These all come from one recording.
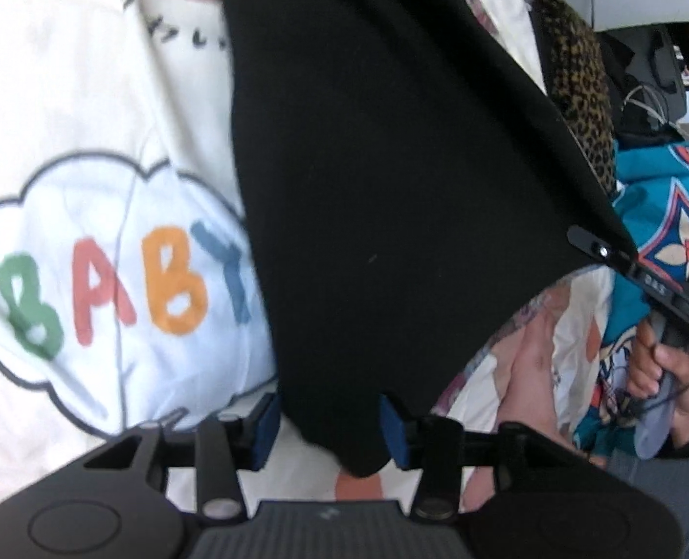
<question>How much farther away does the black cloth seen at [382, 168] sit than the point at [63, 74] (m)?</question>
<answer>0.099</answer>
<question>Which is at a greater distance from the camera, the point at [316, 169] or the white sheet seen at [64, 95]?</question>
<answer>point at [316, 169]</answer>
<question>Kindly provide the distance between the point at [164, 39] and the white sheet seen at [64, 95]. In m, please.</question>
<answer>0.058</answer>
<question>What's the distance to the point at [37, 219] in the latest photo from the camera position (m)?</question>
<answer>0.113</answer>
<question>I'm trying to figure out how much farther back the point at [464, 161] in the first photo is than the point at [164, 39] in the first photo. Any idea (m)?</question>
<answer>0.110</answer>
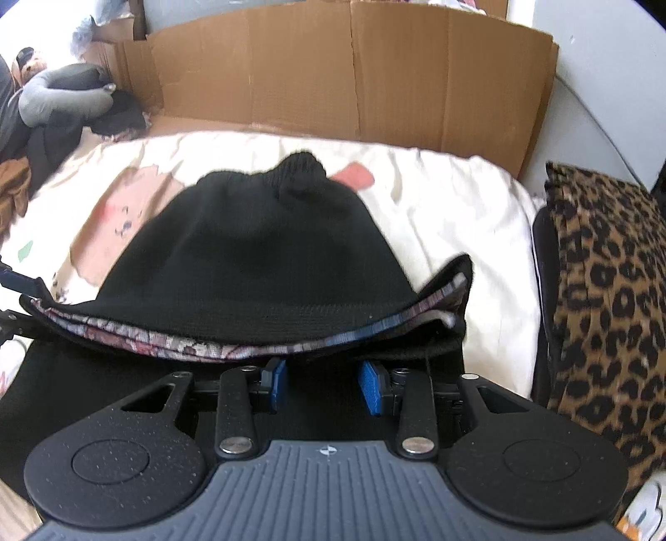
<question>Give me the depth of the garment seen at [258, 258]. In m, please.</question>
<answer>0.204</answer>
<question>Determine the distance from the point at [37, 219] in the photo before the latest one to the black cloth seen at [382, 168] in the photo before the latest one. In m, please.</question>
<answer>0.187</answer>
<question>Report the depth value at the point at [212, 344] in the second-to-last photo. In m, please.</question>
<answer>0.162</answer>
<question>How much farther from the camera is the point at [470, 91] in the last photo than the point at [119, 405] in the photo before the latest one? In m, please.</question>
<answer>0.142</answer>
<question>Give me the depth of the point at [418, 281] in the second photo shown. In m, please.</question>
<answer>0.233</answer>
